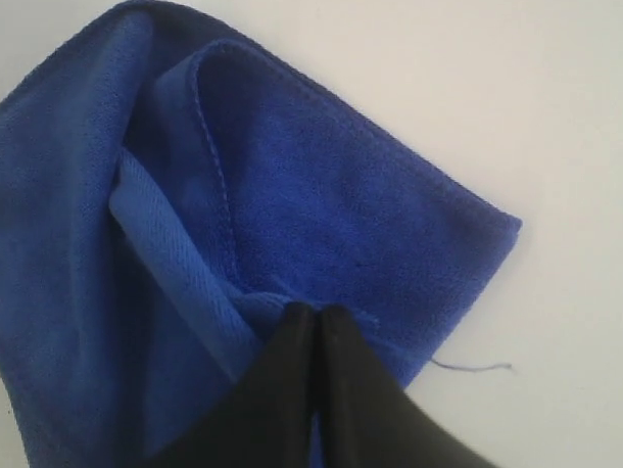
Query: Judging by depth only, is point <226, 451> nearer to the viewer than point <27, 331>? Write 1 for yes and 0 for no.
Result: 1
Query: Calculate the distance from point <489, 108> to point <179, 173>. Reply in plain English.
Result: approx 4.9 inches
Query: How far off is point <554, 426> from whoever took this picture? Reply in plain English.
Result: Approximately 7.1 inches.
